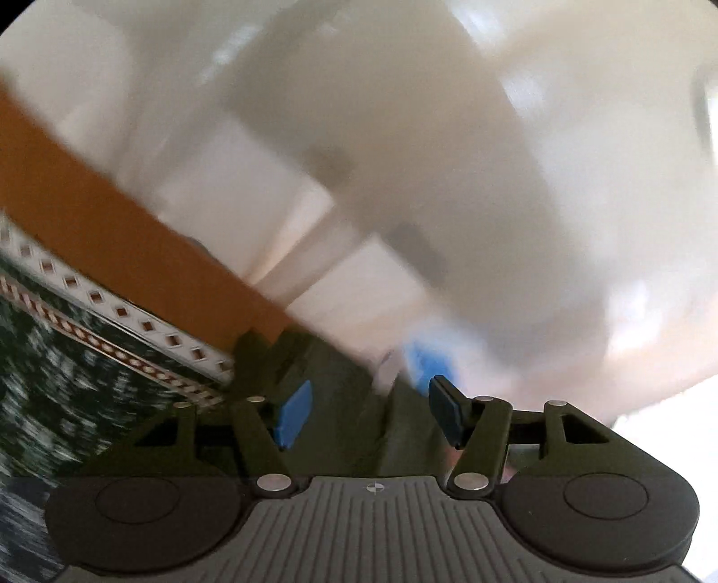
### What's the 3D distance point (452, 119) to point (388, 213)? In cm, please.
9 centimeters.

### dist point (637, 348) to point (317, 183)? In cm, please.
53 centimeters.

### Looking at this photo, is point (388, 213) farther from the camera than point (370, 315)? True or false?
False.

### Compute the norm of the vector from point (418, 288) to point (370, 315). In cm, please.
7 centimeters.

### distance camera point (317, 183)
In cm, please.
24 centimeters.

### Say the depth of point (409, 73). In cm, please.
17 centimeters.

